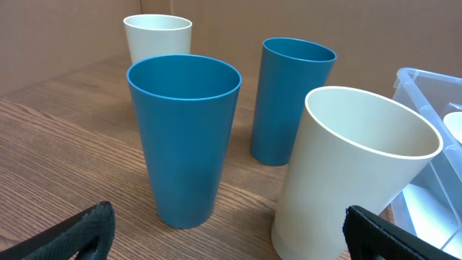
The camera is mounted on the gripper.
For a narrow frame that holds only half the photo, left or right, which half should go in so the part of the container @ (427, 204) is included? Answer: right
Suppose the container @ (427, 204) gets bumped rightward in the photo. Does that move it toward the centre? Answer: no
